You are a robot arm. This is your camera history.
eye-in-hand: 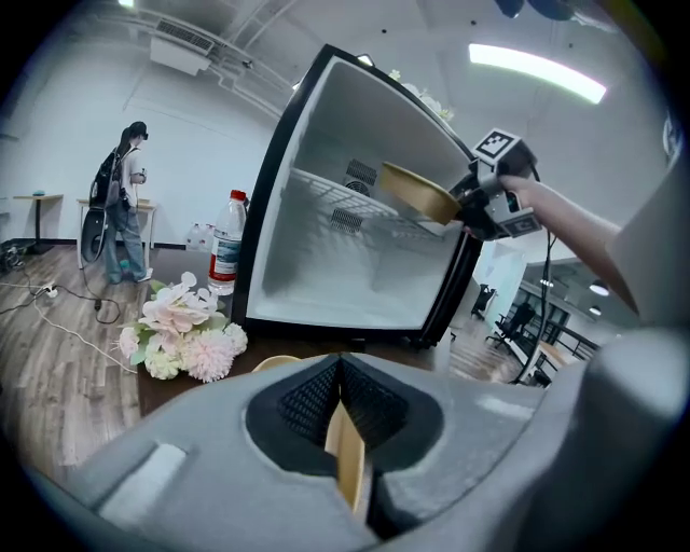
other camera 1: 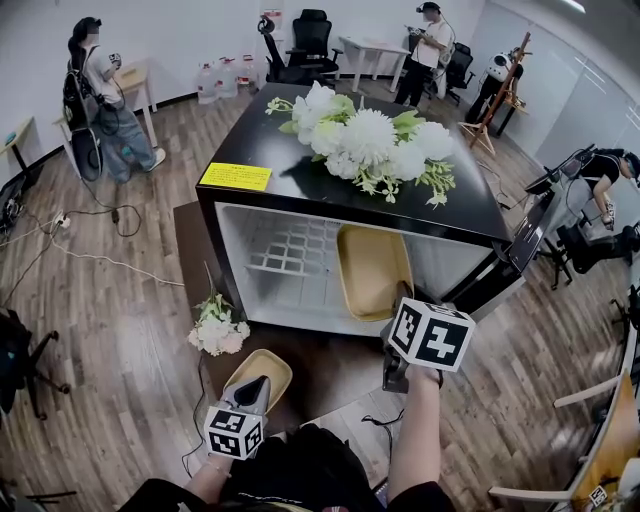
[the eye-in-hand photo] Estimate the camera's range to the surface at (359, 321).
roughly 30.1 centimetres

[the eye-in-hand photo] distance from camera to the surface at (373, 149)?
roughly 36.4 centimetres

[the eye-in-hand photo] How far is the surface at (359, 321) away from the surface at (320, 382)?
roughly 22.6 centimetres

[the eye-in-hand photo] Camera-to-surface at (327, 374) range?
roughly 8.8 centimetres

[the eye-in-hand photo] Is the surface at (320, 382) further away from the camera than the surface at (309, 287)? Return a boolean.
false

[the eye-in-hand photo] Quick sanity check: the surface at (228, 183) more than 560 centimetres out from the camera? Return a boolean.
false

